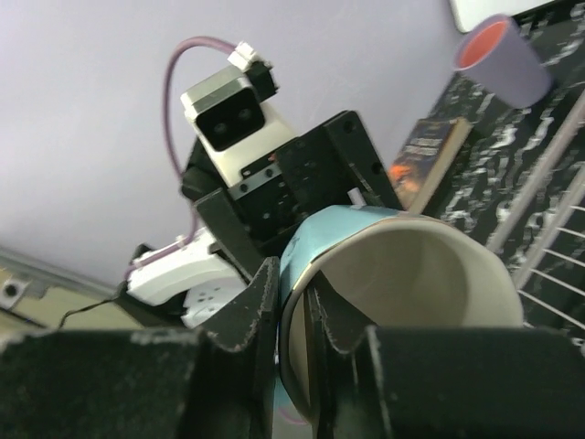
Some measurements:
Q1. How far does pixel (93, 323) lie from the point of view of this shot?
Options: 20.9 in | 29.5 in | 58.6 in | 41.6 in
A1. 29.5 in

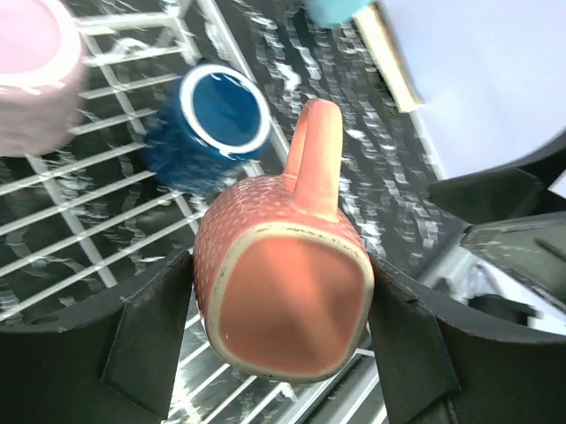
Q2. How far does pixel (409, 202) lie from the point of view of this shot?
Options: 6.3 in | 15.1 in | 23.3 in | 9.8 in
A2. 23.3 in

